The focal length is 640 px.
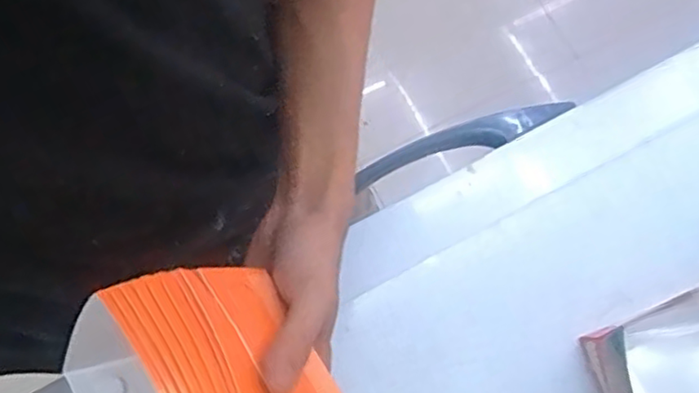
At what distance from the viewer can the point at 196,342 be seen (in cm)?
29.8

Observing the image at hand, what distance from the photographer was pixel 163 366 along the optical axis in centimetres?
28.4

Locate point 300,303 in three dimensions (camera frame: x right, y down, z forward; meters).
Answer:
(-0.026, 0.056, 0.335)

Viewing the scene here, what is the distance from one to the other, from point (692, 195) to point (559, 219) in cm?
12.5

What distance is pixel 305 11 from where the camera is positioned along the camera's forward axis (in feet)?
1.29

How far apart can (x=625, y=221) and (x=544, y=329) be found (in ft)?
0.42

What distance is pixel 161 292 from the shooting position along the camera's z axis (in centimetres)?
30.6

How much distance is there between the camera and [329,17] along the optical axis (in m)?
0.39

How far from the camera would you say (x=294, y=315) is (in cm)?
32.9

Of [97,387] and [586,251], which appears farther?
[586,251]

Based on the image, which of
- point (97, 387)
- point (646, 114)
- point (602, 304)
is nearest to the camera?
point (97, 387)

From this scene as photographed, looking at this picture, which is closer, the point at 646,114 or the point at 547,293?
the point at 547,293

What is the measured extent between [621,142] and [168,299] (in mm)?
462

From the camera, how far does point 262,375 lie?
0.31m

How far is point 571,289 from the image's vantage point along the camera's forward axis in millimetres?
551

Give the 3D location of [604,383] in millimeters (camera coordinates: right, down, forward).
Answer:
(203, 149, 501)

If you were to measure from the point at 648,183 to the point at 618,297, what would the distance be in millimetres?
112

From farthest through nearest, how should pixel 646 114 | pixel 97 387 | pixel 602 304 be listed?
pixel 646 114
pixel 602 304
pixel 97 387

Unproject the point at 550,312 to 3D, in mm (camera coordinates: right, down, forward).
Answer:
(173, 100, 545)

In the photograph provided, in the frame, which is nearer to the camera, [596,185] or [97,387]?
[97,387]

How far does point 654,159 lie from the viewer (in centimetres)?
58.8

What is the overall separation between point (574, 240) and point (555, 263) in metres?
0.03

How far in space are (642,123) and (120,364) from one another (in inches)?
19.54
